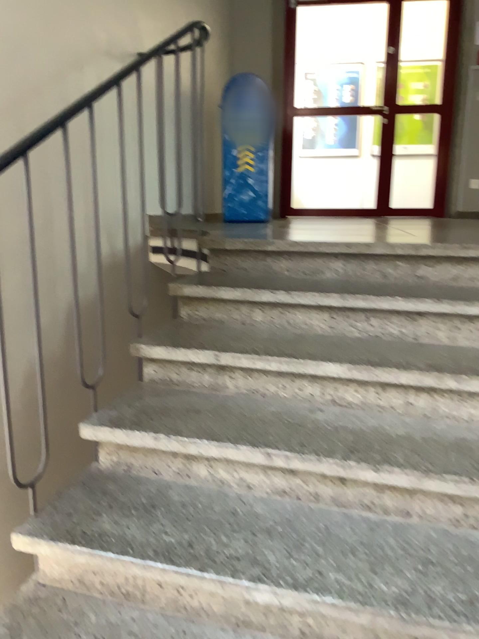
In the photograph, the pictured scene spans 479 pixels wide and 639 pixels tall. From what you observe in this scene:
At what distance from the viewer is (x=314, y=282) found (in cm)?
211

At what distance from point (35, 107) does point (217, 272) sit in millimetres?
935

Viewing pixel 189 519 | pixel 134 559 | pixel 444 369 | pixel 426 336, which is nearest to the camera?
pixel 134 559

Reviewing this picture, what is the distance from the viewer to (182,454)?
1.52 metres

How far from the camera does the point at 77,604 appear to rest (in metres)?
1.31

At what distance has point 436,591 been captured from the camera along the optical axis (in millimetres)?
1119

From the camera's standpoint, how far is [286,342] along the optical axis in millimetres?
1838

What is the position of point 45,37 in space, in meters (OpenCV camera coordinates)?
(-0.70, -0.99, 1.91)

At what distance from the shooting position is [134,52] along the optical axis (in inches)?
107

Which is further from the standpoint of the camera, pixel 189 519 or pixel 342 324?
pixel 342 324

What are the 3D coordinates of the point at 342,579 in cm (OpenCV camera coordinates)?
(23, 58, 116)

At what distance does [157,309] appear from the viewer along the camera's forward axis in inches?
112

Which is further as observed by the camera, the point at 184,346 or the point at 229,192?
the point at 229,192

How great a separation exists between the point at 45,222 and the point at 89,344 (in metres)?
0.58

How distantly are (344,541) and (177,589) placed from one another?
417mm

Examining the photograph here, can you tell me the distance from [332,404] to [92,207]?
48.7 inches

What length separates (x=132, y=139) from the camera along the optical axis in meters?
2.76

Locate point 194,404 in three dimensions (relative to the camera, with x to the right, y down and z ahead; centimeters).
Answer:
(-14, 30, 171)

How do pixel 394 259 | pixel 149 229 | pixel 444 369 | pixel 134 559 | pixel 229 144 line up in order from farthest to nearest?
pixel 229 144 > pixel 149 229 > pixel 394 259 > pixel 444 369 > pixel 134 559

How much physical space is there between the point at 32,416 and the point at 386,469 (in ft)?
4.06

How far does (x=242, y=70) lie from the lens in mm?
4559

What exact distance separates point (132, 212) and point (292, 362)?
1438 mm

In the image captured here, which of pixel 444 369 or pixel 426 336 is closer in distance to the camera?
pixel 444 369
